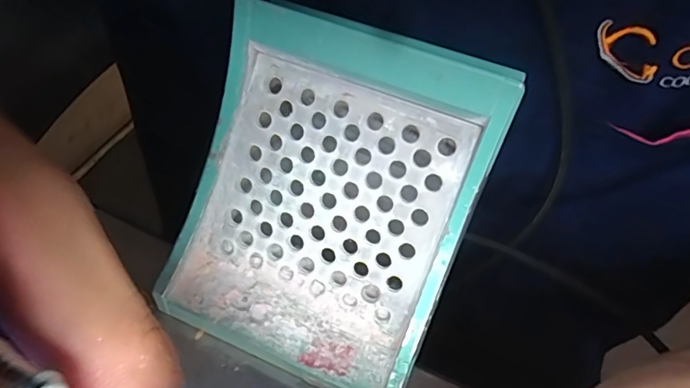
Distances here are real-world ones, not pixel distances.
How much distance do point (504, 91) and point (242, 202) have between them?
77 millimetres

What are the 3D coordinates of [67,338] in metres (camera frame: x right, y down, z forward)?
(-0.043, 0.022, 0.078)

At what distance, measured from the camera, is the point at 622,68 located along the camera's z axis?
225 mm

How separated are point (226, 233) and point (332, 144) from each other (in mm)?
42

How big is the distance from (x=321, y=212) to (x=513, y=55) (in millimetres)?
147

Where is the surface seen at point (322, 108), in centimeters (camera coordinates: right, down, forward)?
(-0.6, -2.3, 13.7)

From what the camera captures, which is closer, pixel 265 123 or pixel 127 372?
pixel 127 372

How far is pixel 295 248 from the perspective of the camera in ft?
0.474

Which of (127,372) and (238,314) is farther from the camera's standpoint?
(238,314)

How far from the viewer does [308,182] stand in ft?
0.462

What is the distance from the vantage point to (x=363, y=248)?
0.459 ft

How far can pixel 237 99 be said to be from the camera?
0.459 ft

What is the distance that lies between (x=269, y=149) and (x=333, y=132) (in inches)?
0.76

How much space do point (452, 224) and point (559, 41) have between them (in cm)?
13.9

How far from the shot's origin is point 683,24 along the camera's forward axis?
0.204m

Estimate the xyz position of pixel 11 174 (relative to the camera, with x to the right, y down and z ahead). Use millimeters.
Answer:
(-56, -3, 84)

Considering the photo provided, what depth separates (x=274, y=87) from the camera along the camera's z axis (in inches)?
5.47

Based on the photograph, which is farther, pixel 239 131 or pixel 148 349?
pixel 239 131

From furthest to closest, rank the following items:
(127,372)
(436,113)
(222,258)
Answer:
(222,258) → (436,113) → (127,372)

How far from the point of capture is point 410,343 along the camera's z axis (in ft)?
0.430

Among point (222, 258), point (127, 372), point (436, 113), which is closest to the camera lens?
point (127, 372)

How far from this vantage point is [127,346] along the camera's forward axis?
80 mm
